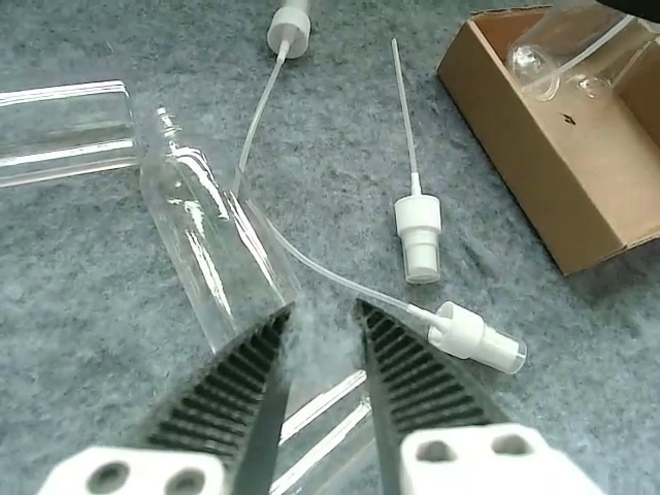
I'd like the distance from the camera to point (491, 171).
Around 0.280 m.
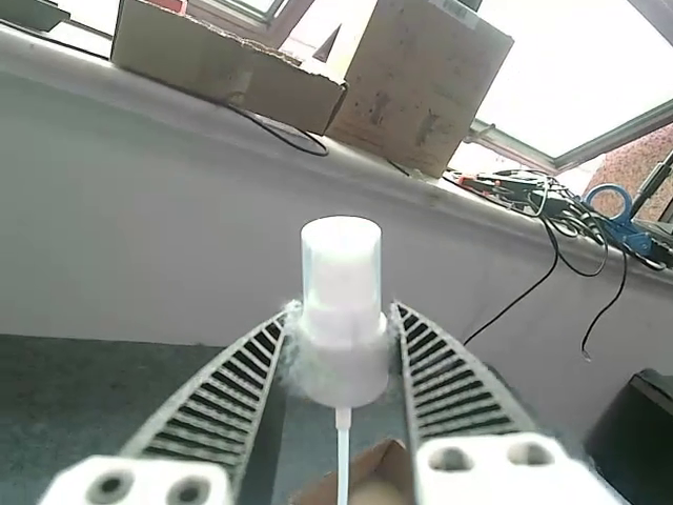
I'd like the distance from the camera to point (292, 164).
Around 0.479 m.
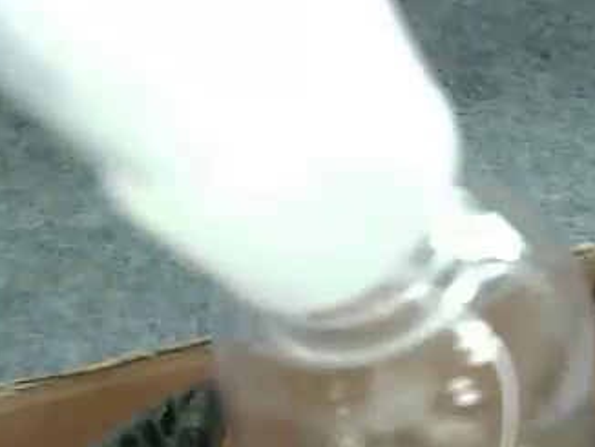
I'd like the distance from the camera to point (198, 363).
Around 0.139 m.
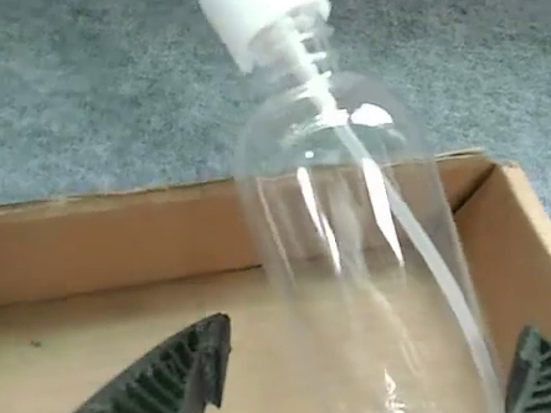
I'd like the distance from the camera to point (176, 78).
Around 0.204 m.
